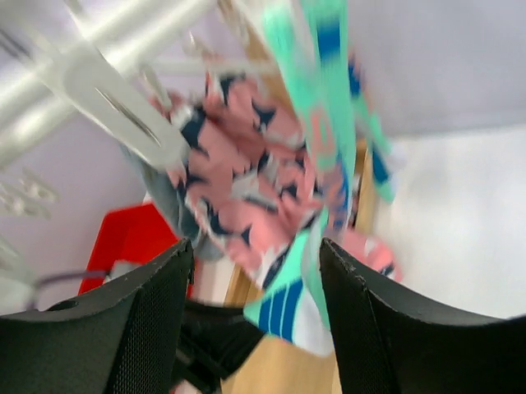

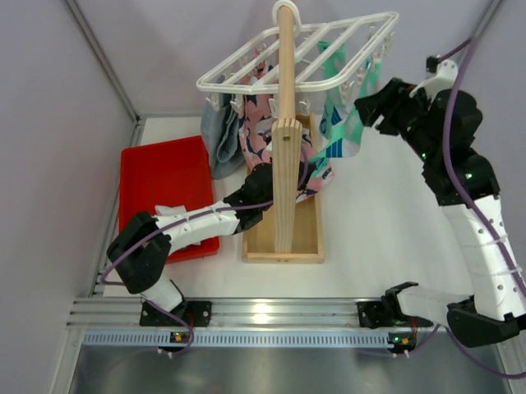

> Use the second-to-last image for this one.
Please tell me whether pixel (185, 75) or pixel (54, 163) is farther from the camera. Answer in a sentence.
Comparing how far pixel (185, 75) and pixel (54, 163) are from the camera, the farther is pixel (54, 163).
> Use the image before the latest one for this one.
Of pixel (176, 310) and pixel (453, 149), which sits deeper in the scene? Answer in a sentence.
Comparing how far pixel (176, 310) and pixel (453, 149) are from the camera, the farther is pixel (453, 149).
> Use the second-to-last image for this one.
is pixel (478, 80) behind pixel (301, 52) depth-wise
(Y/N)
Y.
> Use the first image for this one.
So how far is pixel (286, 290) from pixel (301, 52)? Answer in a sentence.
The real-world distance between pixel (286, 290) and pixel (301, 52) is approximately 19.7 cm.
